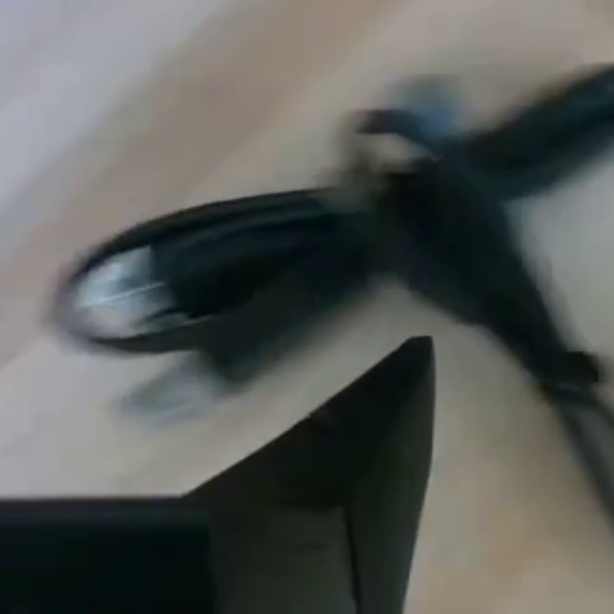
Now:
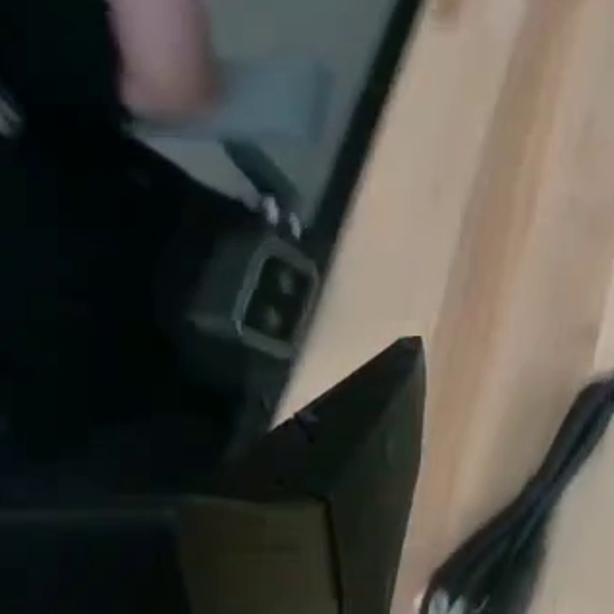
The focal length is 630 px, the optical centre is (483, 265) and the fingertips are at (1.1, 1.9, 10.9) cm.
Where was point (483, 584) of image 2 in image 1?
[210, 284]
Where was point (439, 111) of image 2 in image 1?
out of view
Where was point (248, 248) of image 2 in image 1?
out of view
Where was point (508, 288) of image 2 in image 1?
out of view
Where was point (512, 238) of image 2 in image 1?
out of view
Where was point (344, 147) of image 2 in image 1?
out of view
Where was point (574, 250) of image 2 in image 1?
out of view
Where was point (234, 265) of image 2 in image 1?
out of view
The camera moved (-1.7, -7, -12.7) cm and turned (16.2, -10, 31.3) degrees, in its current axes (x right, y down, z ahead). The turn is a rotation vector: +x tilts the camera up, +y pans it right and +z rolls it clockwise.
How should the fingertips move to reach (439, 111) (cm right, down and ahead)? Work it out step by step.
Match in image 1: out of view, so can't triangulate
Depth ≈ 33.5 cm
Right of the camera = (x - centre x) × depth / focal length = (439 - 483) × 33.5 / 630 = -2.3 cm
Down from the camera = (y - centre y) × depth / focal length = (111 - 265) × 33.5 / 630 = -8.2 cm
From the fingertips = (right, down, depth) - fingertips = (-2.3, -8.2, 33.5) - (1.1, 1.9, 10.9) = (-3.4, -10.1, 22.6) cm
Between the fingers? no
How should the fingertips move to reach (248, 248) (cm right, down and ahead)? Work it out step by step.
Match in image 1: out of view, so can't triangulate
Depth ≈ 29.0 cm
Right of the camera = (x - centre x) × depth / focal length = (248 - 483) × 29.0 / 630 = -10.8 cm
Down from the camera = (y - centre y) × depth / focal length = (248 - 265) × 29.0 / 630 = -0.8 cm
From the fingertips = (right, down, depth) - fingertips = (-10.8, -0.8, 29.0) - (1.1, 1.9, 10.9) = (-11.9, -2.7, 18.1) cm
Between the fingers? no
